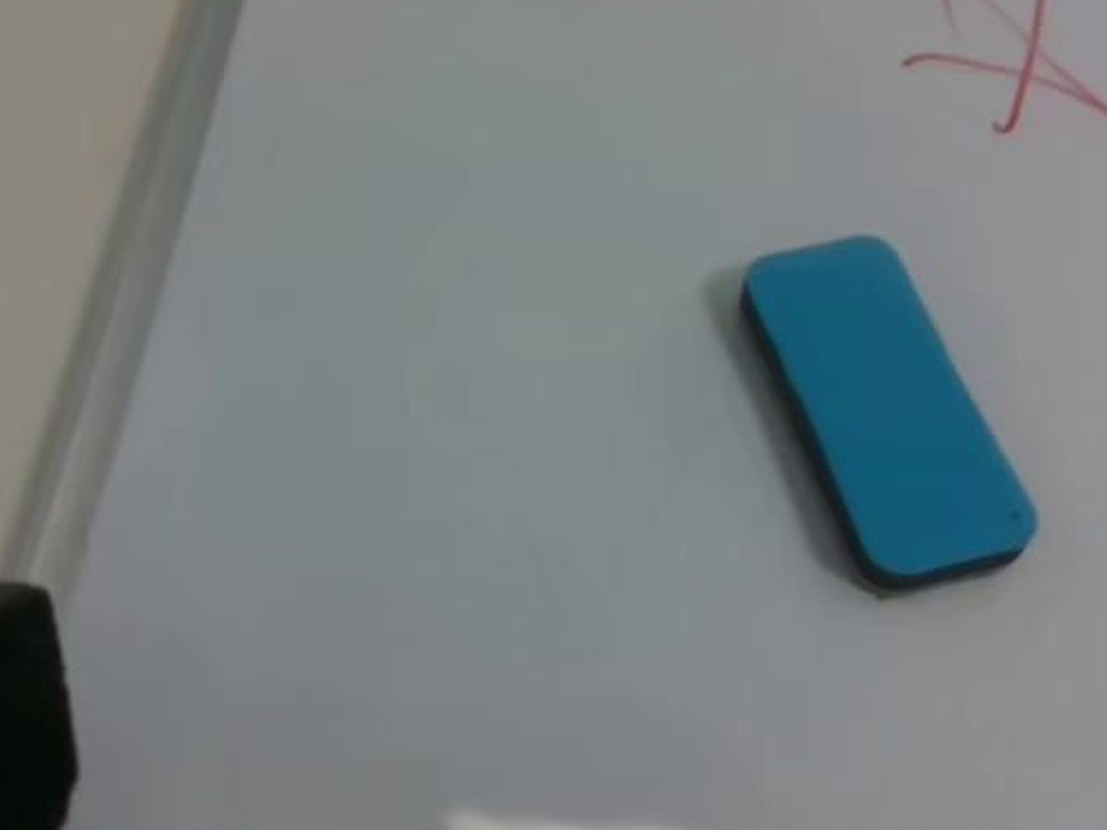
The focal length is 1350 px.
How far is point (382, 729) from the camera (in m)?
0.297
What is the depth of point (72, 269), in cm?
35.8
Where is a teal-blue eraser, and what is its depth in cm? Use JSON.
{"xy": [930, 502], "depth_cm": 30.7}
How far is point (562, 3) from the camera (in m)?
0.390
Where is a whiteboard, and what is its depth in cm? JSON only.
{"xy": [460, 535], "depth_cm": 31.8}
